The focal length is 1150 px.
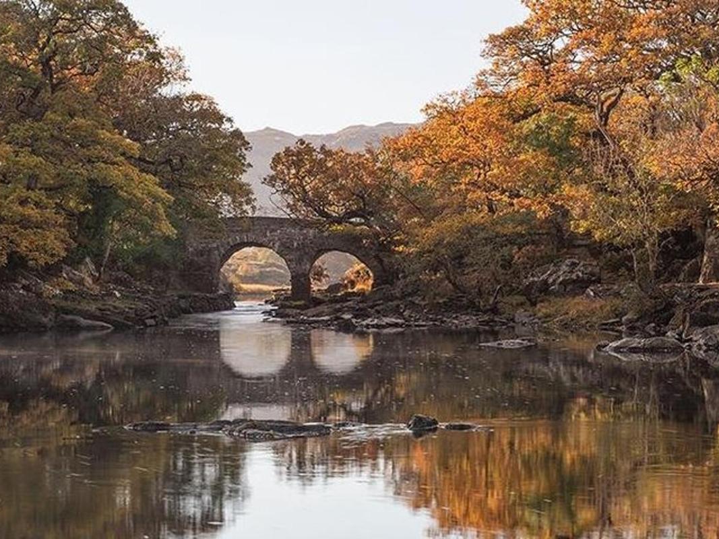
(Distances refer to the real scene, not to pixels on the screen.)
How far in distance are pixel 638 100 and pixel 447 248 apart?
1769 centimetres

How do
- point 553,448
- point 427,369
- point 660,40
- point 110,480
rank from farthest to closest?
point 660,40 → point 427,369 → point 553,448 → point 110,480

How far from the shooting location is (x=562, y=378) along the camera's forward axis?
33170mm

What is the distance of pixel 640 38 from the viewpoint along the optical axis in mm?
48402

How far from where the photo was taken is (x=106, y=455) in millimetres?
19650

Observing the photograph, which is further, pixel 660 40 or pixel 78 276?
pixel 78 276

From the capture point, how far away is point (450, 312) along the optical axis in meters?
67.3

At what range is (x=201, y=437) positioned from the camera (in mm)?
21574

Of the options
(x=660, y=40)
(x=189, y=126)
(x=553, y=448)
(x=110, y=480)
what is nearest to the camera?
(x=110, y=480)

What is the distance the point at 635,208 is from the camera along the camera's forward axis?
168ft

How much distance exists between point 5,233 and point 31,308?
4385 millimetres

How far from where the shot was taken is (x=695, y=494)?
16.5 meters

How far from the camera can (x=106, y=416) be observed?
81.5 feet

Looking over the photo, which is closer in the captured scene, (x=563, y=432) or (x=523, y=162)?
(x=563, y=432)

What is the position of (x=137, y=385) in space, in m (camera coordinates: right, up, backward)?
(-6.02, -3.15, -31.15)

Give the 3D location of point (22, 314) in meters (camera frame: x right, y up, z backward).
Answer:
(-16.42, -2.18, -55.95)

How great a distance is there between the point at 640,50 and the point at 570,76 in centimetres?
380

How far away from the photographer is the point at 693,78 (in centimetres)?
4642

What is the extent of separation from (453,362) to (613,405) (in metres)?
12.0

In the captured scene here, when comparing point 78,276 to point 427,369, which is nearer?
point 427,369

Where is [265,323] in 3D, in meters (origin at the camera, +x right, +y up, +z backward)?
(-5.63, -3.24, -68.75)

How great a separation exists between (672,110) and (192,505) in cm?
3720

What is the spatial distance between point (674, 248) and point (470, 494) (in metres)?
45.0
